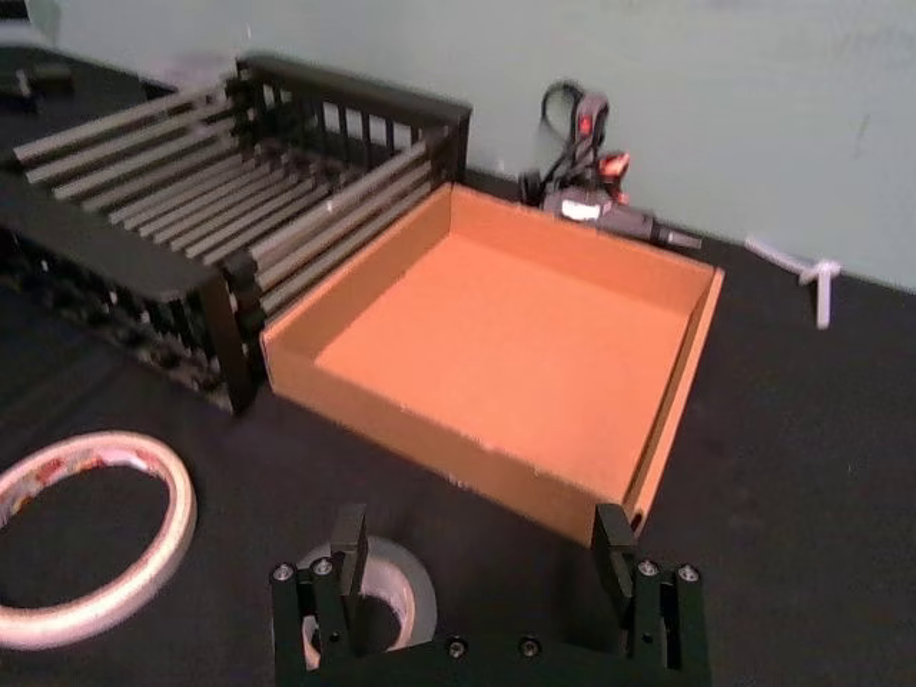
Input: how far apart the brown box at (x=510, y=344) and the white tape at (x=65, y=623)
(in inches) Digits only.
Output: 9.9
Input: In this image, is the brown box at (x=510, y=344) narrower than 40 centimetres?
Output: yes
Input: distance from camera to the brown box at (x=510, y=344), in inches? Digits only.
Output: 13.8
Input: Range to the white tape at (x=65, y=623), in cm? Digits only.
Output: 20.8
